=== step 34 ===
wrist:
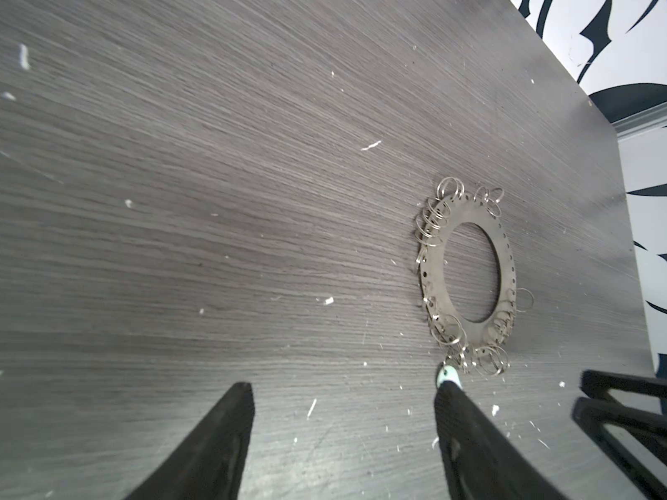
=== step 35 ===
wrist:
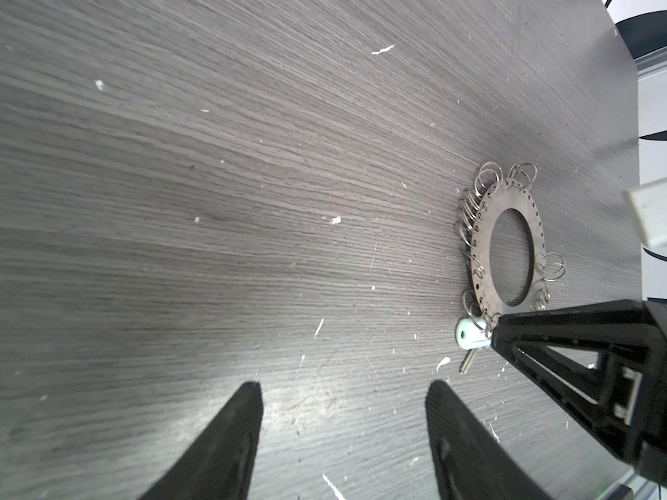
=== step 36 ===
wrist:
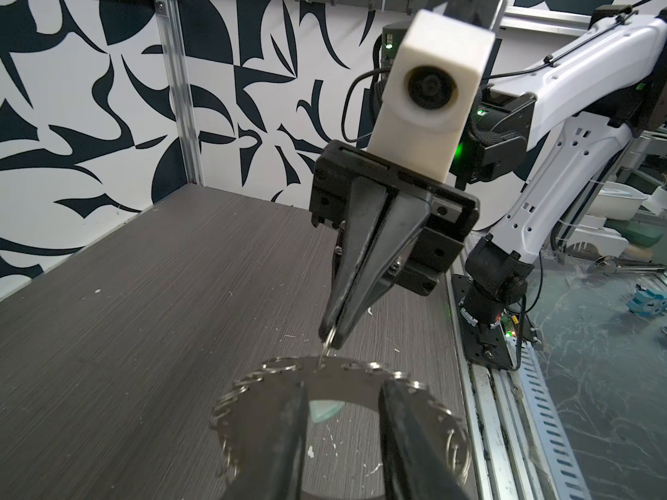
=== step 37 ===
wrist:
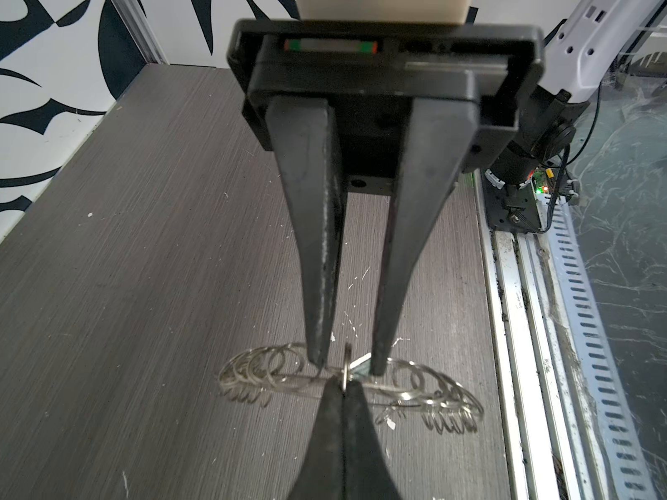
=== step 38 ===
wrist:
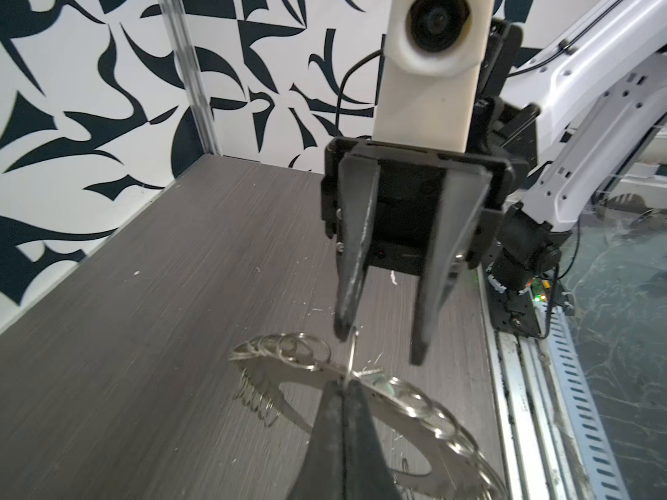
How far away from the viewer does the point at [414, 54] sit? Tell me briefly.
11.2 centimetres.
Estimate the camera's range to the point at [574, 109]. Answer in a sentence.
The camera is 23.3 centimetres from the point at [574, 109].
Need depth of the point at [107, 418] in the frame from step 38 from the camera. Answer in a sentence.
It's about 35.8 centimetres away.
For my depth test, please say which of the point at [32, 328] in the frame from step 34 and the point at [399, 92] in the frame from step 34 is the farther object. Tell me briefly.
Farther: the point at [399, 92] in the frame from step 34
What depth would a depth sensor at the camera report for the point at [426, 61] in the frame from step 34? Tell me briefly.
About 26.7 centimetres.
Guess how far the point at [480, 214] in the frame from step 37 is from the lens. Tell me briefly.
Roughly 41.1 centimetres from the viewpoint.
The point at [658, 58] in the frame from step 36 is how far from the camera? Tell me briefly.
Maybe 27.2 centimetres.
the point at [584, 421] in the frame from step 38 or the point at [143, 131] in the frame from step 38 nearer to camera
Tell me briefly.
The point at [584, 421] in the frame from step 38.
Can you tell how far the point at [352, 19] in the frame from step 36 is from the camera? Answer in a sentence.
It's 57.6 centimetres away.
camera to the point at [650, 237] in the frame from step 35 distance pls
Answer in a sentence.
I'd say 14.0 centimetres.
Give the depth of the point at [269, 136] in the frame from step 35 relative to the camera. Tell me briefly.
14.3 centimetres.
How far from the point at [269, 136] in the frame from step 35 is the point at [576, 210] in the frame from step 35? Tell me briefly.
Roughly 41.2 centimetres in a straight line.
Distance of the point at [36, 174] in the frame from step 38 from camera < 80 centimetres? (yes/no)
Yes
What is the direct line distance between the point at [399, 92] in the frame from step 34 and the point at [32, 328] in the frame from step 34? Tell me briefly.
Around 26.9 centimetres.
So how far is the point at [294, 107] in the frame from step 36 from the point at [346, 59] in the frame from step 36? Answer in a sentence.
It comes to 16.5 centimetres.
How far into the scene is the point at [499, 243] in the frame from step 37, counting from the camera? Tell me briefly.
Looks like 38.8 centimetres.
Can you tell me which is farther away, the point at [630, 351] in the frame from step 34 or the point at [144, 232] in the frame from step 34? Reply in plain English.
The point at [630, 351] in the frame from step 34, by depth.
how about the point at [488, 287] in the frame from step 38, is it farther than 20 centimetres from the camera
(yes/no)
Yes
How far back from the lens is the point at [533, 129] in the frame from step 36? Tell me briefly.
Around 25.0 centimetres.
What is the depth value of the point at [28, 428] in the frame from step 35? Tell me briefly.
Somewhere near 10.0 centimetres.
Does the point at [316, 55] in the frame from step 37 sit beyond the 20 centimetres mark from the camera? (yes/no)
No
